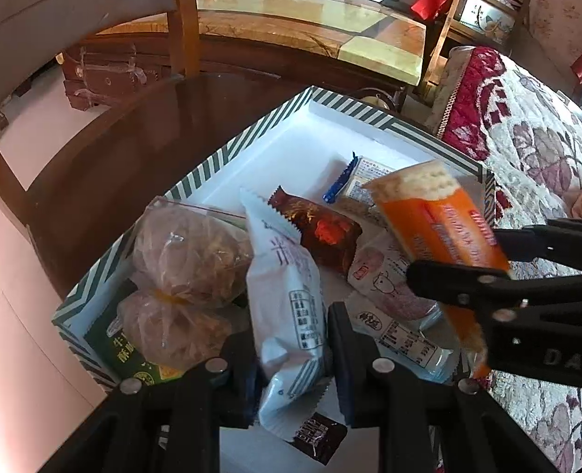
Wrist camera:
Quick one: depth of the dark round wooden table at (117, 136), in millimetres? About 272 mm
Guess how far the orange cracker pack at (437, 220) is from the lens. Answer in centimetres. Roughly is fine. About 13 cm
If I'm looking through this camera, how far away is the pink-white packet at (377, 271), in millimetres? About 182 mm
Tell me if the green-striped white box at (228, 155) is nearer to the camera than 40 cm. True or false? True
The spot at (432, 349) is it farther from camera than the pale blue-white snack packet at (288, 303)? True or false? True
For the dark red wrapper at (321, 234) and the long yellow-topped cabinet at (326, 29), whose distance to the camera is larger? The long yellow-topped cabinet
